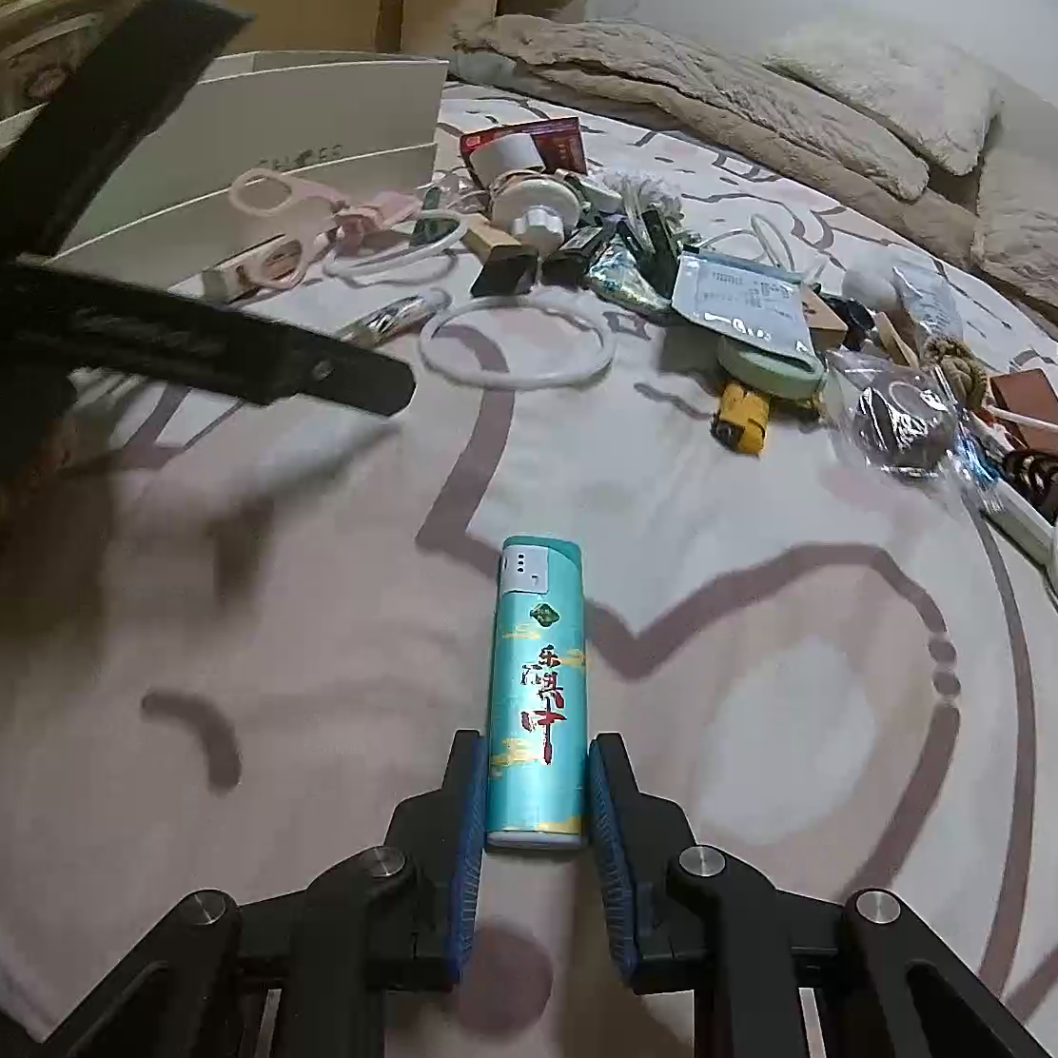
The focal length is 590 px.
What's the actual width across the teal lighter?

~0.9 inches

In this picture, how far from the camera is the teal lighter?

~5.0 inches

